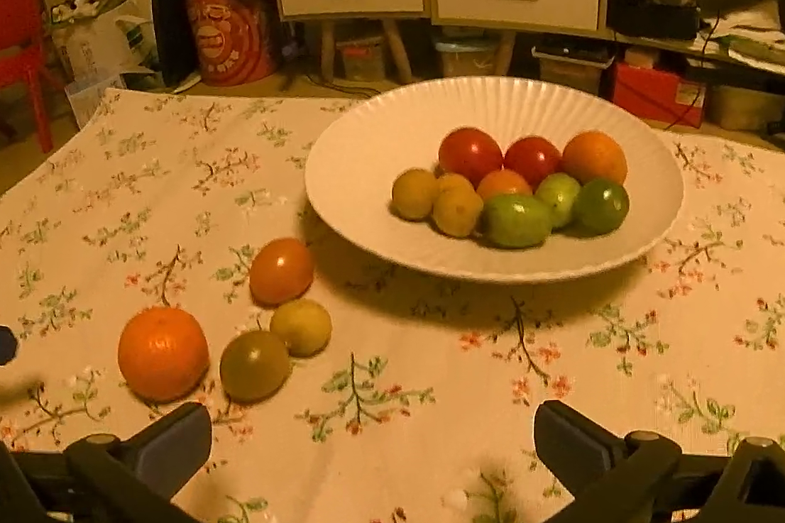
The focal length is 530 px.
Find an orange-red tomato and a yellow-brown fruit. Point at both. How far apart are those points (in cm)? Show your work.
Orange-red tomato: at (282, 271), depth ≈ 25.4 cm
Yellow-brown fruit: at (301, 327), depth ≈ 22.9 cm
Offset across the image ≈ 2.8 cm
Depth offset = 25.4 − 22.9 = 2.5 cm
Straight-line distance = √(offset across the image² + depth offset²) = √(2.8² + 2.5²) = 3.8 cm
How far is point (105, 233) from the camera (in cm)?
33.0
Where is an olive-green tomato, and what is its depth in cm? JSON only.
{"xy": [254, 365], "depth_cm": 21.3}
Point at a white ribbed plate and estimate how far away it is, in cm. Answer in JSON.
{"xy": [490, 103], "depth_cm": 33.9}
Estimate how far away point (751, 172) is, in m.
0.301
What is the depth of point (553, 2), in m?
0.953
